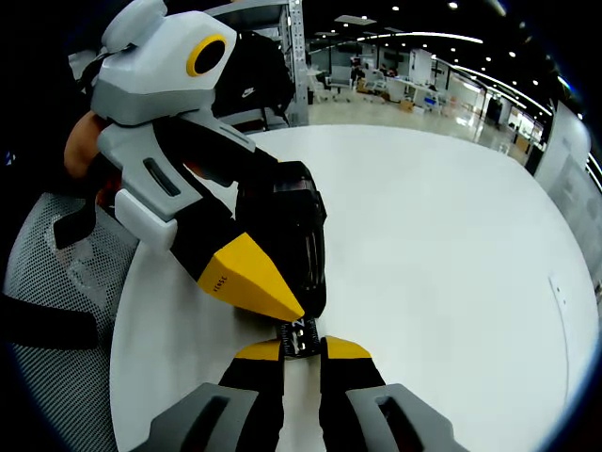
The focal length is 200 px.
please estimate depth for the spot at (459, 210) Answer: 203 mm, roughly.
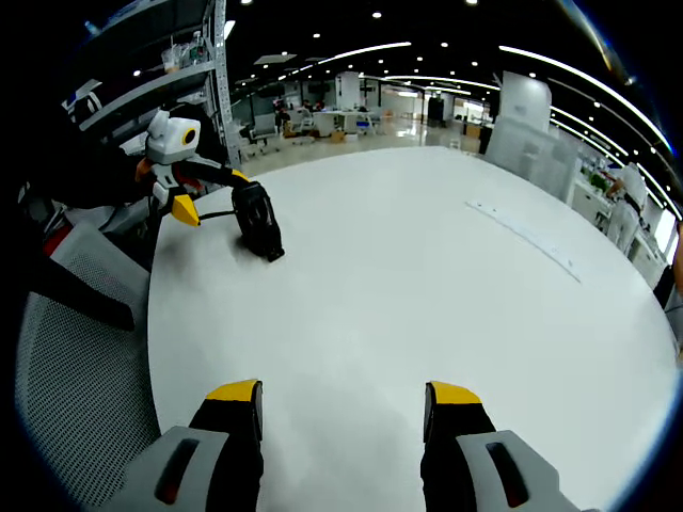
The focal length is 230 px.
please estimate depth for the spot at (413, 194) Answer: 406 mm, roughly.
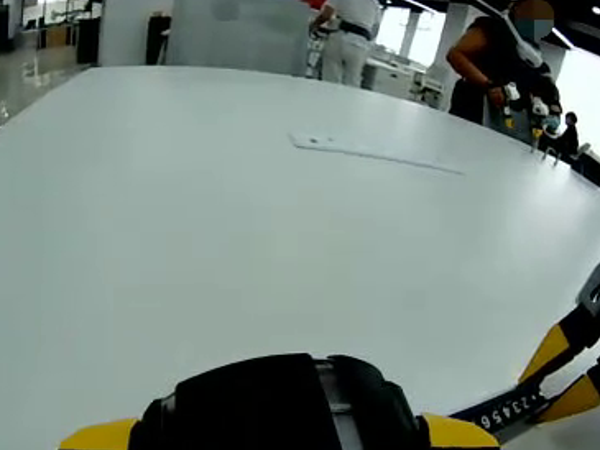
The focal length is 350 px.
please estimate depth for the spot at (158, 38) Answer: 3691 mm, roughly.
